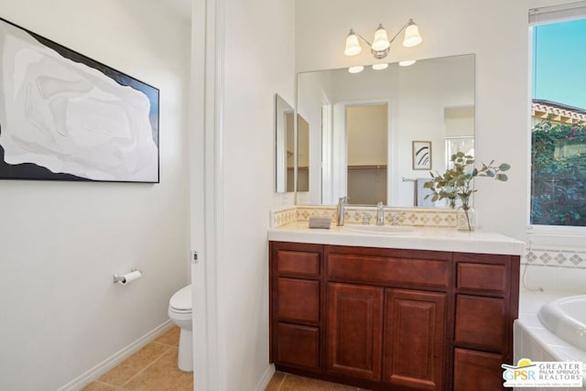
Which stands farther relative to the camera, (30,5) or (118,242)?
(118,242)

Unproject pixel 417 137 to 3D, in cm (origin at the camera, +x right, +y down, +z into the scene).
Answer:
(92, -43, 205)

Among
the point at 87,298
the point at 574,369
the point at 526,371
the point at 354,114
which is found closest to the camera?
the point at 574,369

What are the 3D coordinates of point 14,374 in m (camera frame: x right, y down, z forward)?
(-1.38, 0.88, 1.36)

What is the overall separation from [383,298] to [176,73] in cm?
250

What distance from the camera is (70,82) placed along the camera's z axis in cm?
160

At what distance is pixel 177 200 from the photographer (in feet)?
8.36

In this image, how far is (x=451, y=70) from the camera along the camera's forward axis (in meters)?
1.96

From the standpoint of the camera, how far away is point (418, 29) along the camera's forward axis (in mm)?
2023

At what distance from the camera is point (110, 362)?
6.07 feet

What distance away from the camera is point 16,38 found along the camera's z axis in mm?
1352

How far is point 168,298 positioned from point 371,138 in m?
2.20

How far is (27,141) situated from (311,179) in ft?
5.71

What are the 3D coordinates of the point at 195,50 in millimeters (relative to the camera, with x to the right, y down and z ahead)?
(-442, -655, 1247)

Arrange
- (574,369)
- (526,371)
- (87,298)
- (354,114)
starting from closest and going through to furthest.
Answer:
1. (574,369)
2. (526,371)
3. (87,298)
4. (354,114)

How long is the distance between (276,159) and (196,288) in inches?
38.3

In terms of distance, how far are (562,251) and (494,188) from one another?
57cm

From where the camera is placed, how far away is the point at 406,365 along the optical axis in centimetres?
154

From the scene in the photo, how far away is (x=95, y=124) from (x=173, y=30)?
4.17 ft

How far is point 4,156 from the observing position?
1315mm

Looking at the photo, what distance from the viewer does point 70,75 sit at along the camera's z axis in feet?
5.24

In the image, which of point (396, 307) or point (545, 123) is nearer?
point (396, 307)

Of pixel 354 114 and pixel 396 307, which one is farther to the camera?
pixel 354 114
